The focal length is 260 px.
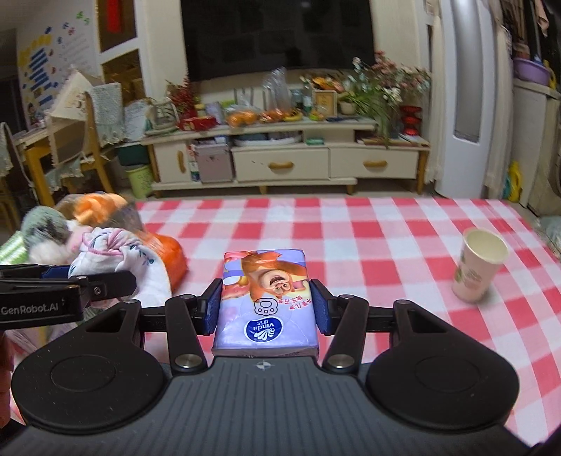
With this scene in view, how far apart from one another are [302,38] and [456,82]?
89.9 cm

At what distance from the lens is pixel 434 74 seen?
3.352ft

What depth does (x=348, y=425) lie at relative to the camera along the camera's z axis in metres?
0.04

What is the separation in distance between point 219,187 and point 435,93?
136.3 centimetres

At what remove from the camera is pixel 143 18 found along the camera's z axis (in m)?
1.24

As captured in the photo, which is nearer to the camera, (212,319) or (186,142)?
(212,319)

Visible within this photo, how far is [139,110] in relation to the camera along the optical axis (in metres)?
1.56

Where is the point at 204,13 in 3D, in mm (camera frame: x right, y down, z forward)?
(-392, -1277, 1189)

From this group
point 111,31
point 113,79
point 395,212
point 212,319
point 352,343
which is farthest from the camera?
point 113,79

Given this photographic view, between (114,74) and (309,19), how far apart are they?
147.9 centimetres

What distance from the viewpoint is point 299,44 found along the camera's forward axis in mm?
1251

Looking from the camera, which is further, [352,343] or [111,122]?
[111,122]

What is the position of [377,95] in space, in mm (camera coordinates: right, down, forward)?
(613, -698, 1246)

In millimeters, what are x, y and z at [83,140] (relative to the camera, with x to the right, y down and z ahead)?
(-1202, -523, 1324)

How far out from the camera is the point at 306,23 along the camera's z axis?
1.18 metres

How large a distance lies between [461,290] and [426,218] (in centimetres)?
20.5

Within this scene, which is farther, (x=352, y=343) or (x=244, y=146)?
(x=244, y=146)

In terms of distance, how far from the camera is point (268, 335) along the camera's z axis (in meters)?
0.10

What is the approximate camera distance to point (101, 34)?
4.217 feet

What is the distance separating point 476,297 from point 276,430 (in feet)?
1.13

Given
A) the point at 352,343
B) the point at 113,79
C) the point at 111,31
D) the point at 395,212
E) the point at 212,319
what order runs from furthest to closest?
the point at 113,79 → the point at 111,31 → the point at 395,212 → the point at 212,319 → the point at 352,343

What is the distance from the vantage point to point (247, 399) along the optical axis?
0.147ft

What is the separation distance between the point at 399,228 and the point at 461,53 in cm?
121.9
